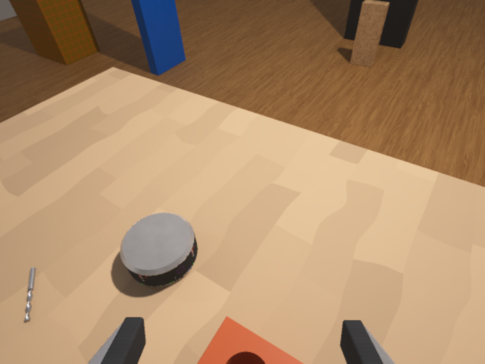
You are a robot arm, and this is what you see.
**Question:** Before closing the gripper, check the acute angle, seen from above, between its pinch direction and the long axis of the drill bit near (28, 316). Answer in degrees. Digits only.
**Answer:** 68

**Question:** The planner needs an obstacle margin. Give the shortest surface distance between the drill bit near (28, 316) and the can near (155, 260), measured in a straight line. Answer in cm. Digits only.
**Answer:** 10.5

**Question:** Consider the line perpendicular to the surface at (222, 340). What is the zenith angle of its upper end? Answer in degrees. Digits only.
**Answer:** 0

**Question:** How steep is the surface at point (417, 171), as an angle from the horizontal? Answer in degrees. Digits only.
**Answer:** 0

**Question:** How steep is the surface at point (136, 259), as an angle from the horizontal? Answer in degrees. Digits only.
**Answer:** 0

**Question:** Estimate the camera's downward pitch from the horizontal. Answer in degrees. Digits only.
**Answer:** 45

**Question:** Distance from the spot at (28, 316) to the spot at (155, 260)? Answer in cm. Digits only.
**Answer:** 14.7

